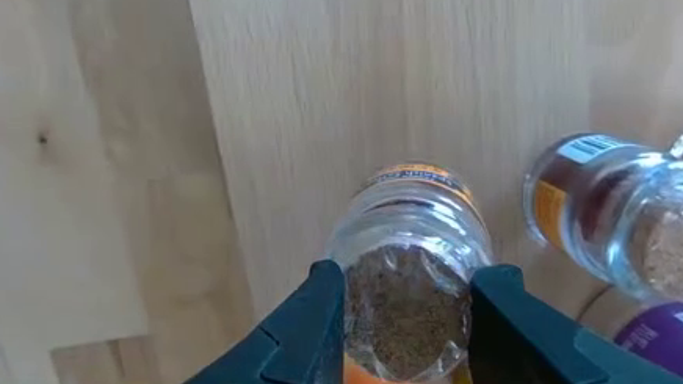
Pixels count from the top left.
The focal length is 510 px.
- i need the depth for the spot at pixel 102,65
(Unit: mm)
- 194mm
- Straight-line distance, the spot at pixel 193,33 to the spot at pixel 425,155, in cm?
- 8.2cm
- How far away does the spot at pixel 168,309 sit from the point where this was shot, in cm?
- 22.2cm
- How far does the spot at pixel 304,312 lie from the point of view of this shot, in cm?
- 8.0cm
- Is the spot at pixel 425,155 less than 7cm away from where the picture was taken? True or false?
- false
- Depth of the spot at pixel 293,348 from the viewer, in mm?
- 68mm
